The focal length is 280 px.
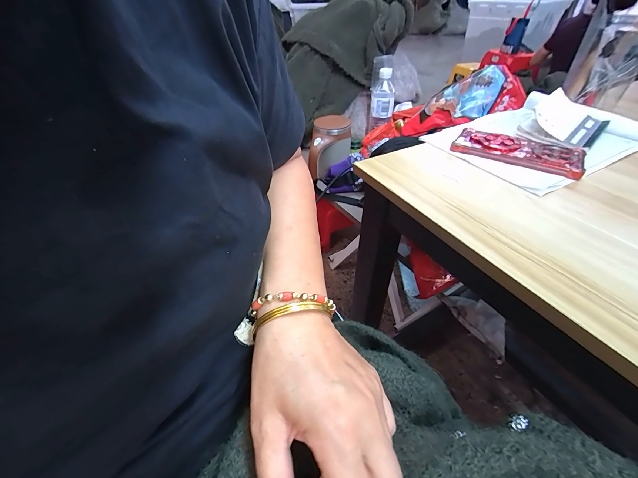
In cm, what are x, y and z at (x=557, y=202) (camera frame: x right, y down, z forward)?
(28.4, -4.4, 33.5)

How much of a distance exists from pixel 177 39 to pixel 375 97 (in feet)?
2.344

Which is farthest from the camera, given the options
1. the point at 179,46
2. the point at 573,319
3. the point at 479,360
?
the point at 479,360

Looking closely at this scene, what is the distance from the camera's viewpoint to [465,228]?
0.985 ft

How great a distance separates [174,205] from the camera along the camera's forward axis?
128mm

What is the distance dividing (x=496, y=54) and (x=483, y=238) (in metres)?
2.558

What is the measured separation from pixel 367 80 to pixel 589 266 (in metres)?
0.695

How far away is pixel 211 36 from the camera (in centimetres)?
13.8

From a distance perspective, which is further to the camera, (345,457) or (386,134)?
(386,134)

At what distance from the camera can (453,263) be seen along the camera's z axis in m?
0.321

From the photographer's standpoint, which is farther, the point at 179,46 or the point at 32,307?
the point at 179,46

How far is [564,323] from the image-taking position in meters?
0.224

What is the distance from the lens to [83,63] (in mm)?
103

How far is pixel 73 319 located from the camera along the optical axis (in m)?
0.110

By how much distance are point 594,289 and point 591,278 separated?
0.014m

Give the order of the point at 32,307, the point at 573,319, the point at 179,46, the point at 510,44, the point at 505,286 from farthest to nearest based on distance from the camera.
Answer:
the point at 510,44 → the point at 505,286 → the point at 573,319 → the point at 179,46 → the point at 32,307

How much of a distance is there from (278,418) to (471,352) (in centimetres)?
96.2

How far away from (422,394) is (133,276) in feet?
0.784

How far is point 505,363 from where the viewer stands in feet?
2.844

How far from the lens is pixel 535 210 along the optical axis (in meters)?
0.323

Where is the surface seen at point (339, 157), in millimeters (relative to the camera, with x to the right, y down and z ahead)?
(50, -198, 679)

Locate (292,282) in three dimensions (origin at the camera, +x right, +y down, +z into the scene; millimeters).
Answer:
(-21, 34, 221)

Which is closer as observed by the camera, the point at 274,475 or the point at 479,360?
the point at 274,475
